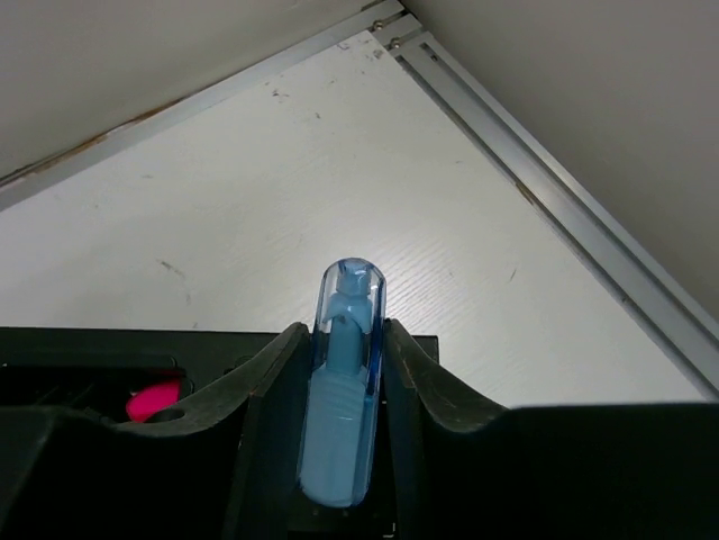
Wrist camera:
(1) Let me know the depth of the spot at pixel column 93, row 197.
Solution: About 35.3 centimetres from the camera.
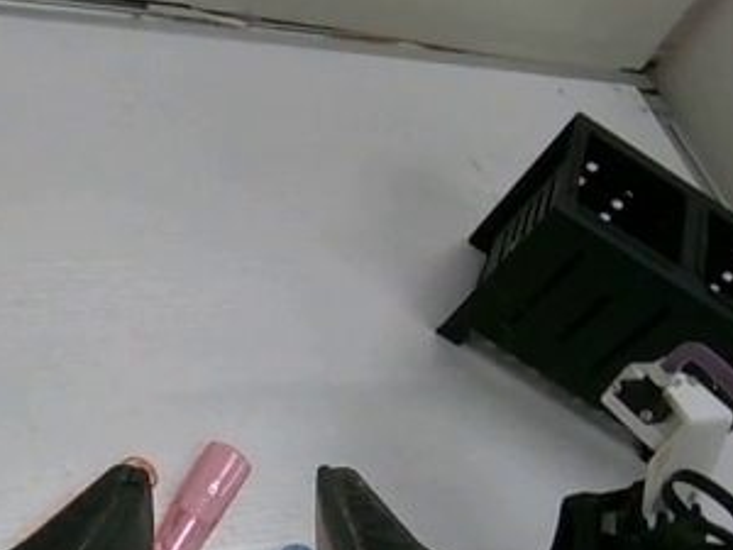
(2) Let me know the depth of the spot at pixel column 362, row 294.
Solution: About 63.3 centimetres from the camera.
